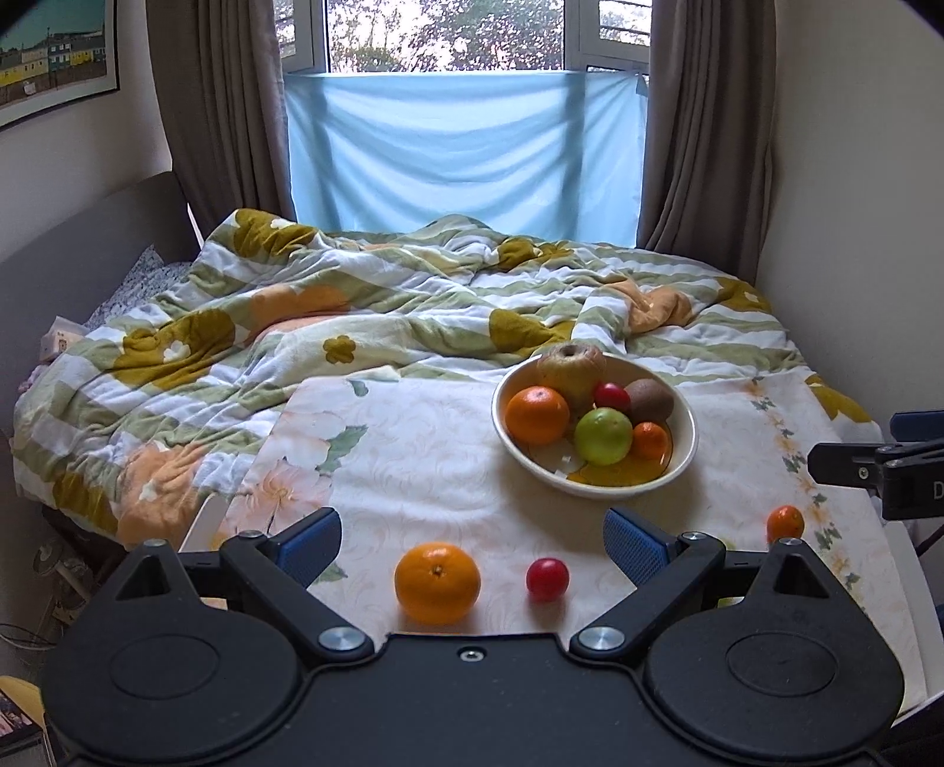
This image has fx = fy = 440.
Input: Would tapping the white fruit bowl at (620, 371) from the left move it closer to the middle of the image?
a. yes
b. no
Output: b.
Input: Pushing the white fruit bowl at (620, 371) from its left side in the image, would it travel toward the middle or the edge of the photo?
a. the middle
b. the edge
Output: b.
